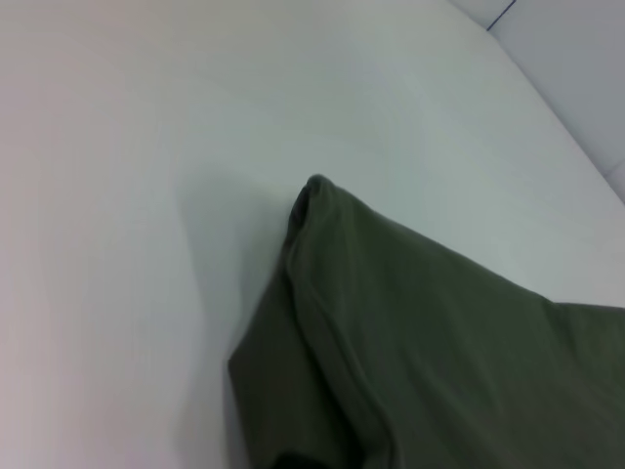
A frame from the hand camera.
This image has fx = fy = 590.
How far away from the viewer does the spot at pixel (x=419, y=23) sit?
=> about 0.821 m
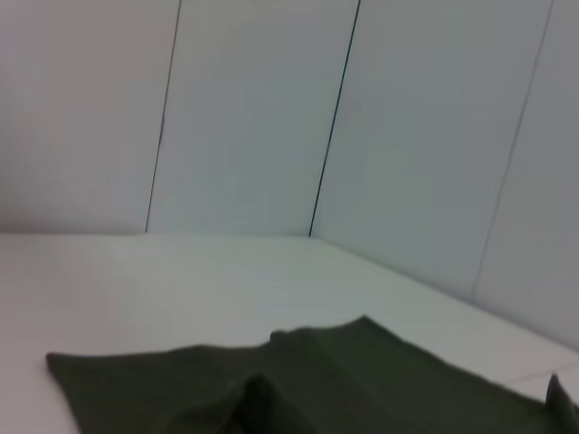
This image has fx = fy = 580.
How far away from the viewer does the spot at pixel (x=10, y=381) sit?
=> about 0.457 m
